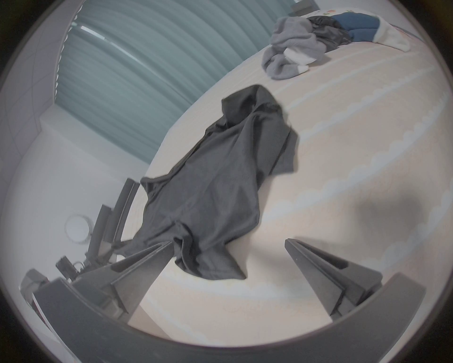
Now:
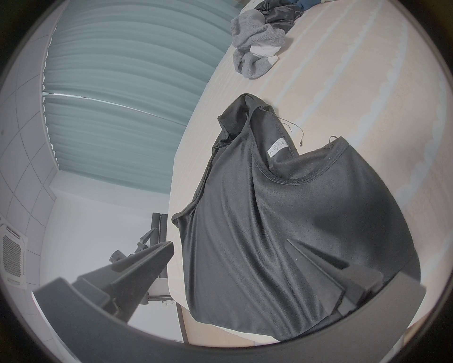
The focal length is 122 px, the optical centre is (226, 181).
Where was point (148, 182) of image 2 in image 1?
[134, 145]
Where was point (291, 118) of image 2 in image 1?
[297, 126]
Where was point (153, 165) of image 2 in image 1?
[145, 130]
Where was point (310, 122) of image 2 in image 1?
[316, 138]
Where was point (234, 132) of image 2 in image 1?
[233, 121]
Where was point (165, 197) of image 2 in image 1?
[144, 166]
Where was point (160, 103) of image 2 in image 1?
[176, 72]
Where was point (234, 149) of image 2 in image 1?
[227, 138]
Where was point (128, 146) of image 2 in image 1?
[128, 102]
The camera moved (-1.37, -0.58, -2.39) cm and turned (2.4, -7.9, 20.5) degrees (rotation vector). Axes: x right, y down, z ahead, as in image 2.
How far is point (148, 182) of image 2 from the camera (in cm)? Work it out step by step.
In image 1: (134, 145)
Lens distortion: too large to triangulate
Estimated depth ≈ 213.3 cm
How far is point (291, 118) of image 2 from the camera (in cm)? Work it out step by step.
In image 1: (297, 126)
Lens distortion: too large to triangulate
Estimated depth ≈ 15.9 cm
